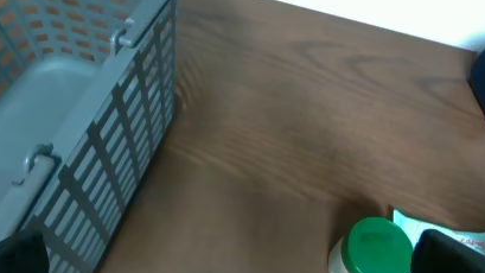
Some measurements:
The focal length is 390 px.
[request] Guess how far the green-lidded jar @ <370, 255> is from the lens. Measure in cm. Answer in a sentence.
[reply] From where the picture was taken, the green-lidded jar @ <370, 255> is about 37.4 cm away.
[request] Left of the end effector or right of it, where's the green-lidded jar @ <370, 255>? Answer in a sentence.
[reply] The green-lidded jar @ <370, 255> is positioned to the gripper's right.
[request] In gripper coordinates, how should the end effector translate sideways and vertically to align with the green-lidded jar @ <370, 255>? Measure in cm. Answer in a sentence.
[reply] The sideways and vertical offset from the gripper's axis to the green-lidded jar @ <370, 255> is 14.0 cm to the right and 21.6 cm down.
